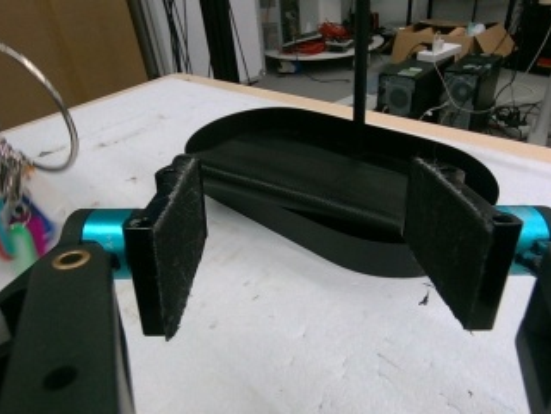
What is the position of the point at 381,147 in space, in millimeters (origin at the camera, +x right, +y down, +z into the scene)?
(106, -59, 373)

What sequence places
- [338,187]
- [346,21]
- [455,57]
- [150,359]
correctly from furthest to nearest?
[346,21]
[455,57]
[338,187]
[150,359]

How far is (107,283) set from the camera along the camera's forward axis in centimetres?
6.5

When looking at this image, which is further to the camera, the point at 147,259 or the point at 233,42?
the point at 233,42

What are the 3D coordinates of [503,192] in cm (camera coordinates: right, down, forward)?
(19.1, -1.2, 31.1)

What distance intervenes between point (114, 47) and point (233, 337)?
1929mm

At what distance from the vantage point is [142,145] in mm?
466

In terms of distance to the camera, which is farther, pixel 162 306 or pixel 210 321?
pixel 210 321

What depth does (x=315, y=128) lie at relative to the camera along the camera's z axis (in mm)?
419

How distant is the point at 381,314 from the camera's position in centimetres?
22.5

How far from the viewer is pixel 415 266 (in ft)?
0.782

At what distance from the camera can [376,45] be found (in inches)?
117.36

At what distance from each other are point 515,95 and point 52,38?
2.313 m

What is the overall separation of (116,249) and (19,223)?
259 mm

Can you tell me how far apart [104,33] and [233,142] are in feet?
5.457

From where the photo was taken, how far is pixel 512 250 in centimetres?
7.3

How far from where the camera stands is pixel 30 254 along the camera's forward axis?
291mm
